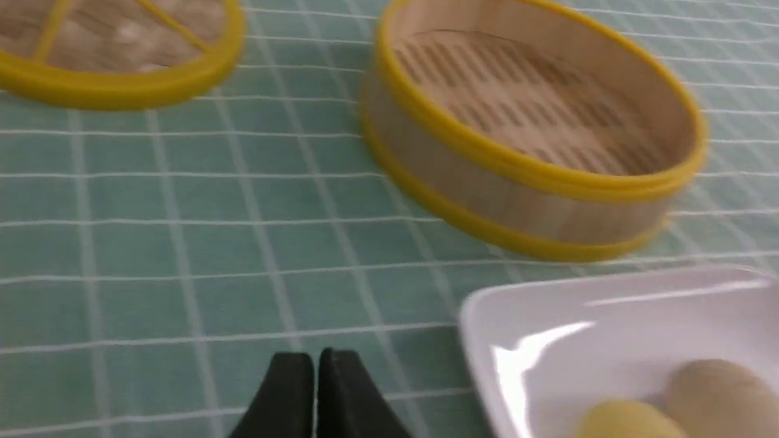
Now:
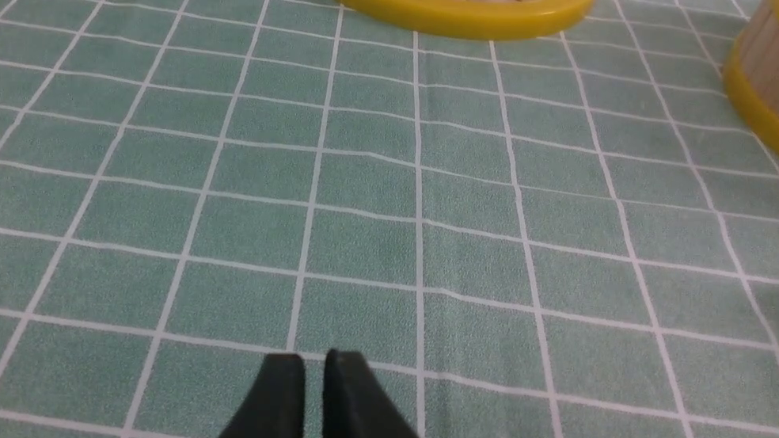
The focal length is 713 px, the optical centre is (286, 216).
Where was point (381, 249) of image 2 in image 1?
[57, 391]
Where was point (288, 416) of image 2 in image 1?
on the gripper
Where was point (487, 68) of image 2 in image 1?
[148, 144]
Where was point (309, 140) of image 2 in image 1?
out of view
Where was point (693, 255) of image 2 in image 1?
[336, 315]
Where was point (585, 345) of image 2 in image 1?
hidden
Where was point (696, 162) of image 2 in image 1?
[338, 216]
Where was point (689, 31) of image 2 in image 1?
[328, 68]
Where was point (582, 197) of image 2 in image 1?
[243, 277]
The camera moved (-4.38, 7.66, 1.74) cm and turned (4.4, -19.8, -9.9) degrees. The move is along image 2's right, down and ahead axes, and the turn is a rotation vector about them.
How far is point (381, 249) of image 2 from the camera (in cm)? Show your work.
Match in image 1: (57, 391)
Lens distortion: small
With the camera's turn undone = (57, 391) rotated by (-4.4, 19.8, 9.9) degrees = (278, 419)
Parallax in y = 419 - 249 = 170 px
Pixels from centre = 419 - 216 = 203 px
Depth = (focal length * move down - pixels from centre * move ahead) / parallax = (713 * 7.66 - 203 * 1.74) / 170 = (5461.58 - 353.22) / 170 = 5108.36 / 170 = 30.0 cm
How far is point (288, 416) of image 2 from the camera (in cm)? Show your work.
Match in image 1: it moves with the camera, so can't triangulate
Estimated depth: about 9.3 cm
